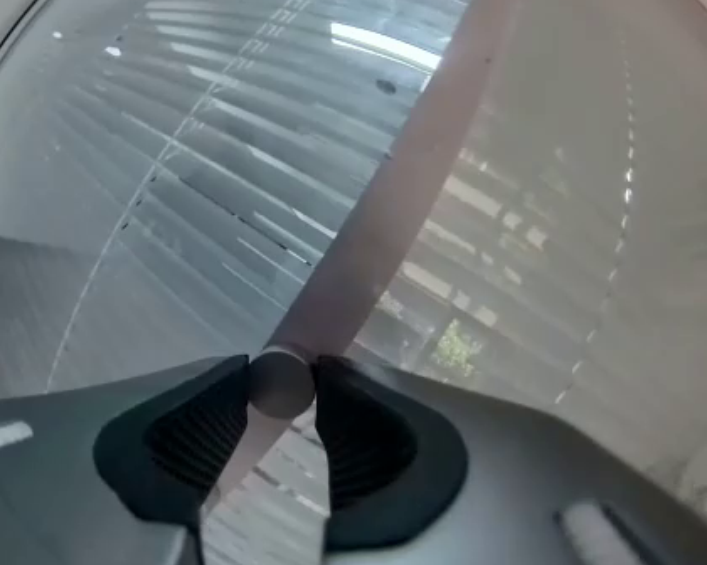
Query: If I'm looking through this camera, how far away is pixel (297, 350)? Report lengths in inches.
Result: ~4.1 in
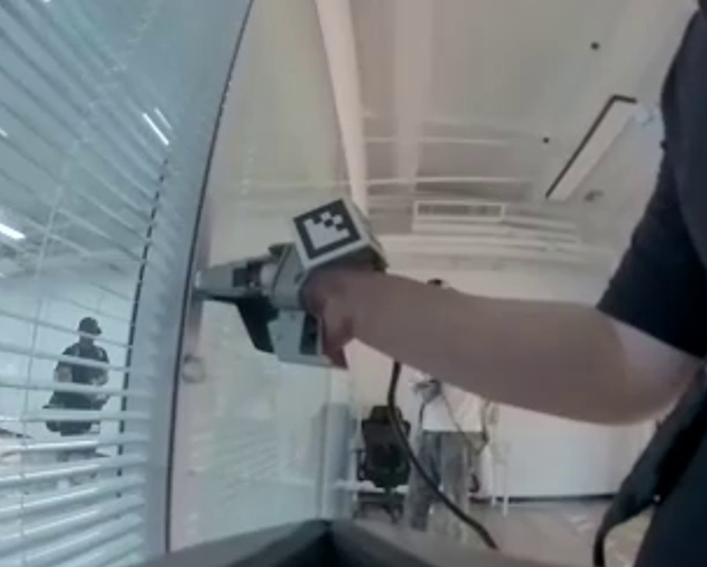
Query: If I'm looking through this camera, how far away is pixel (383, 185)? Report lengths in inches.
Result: ~139.3 in
